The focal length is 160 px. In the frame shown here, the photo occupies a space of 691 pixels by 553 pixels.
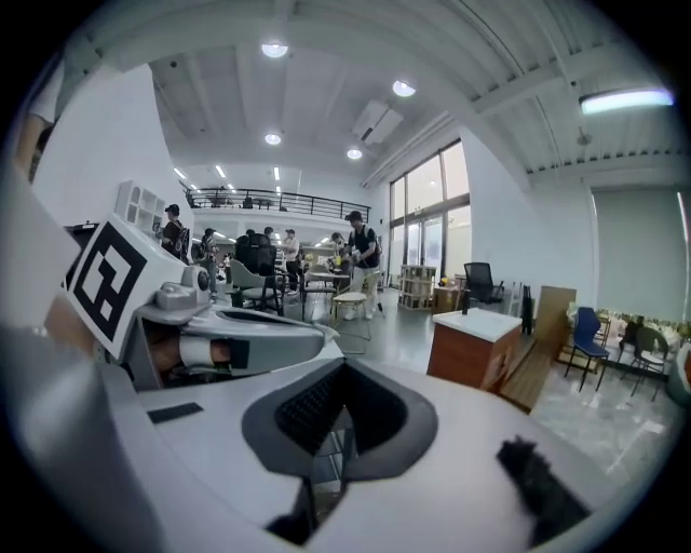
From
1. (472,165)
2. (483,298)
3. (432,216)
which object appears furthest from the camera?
(432,216)

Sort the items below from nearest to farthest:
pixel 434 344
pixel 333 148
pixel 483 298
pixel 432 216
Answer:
1. pixel 434 344
2. pixel 483 298
3. pixel 432 216
4. pixel 333 148

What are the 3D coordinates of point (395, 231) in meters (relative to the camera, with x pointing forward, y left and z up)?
(5.873, -1.770, 1.781)

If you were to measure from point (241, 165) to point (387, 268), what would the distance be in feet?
23.77

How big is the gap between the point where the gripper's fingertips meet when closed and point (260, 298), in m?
1.73

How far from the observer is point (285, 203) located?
230.05 inches

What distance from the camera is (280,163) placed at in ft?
17.27

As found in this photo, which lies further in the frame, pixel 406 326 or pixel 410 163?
pixel 410 163

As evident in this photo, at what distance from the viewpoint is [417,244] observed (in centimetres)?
484.8

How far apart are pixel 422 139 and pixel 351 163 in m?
3.38

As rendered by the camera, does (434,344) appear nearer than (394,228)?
Yes

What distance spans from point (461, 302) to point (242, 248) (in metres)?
3.76

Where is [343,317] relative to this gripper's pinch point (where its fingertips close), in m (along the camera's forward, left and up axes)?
(2.283, 0.066, -0.518)

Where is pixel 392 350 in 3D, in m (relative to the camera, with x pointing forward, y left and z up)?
(1.466, -0.421, -0.691)

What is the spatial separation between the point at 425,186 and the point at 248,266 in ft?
17.26

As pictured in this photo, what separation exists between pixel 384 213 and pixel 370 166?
7.949 feet

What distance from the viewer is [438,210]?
3981mm

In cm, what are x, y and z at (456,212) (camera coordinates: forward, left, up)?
(355.1, -274.6, 170.7)

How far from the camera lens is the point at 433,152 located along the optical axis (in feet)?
12.86

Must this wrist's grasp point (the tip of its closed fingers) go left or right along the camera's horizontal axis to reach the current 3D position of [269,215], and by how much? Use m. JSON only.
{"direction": "left", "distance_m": 2.873}

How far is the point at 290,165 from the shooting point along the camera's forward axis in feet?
17.72

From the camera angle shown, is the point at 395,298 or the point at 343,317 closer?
the point at 343,317

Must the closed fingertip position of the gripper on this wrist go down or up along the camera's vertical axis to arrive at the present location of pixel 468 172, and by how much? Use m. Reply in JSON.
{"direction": "up", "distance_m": 2.457}

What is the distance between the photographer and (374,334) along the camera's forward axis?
183.8 centimetres

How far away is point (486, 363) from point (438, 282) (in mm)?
3781

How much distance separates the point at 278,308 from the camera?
5.641 ft

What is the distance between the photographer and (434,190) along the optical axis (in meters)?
4.13
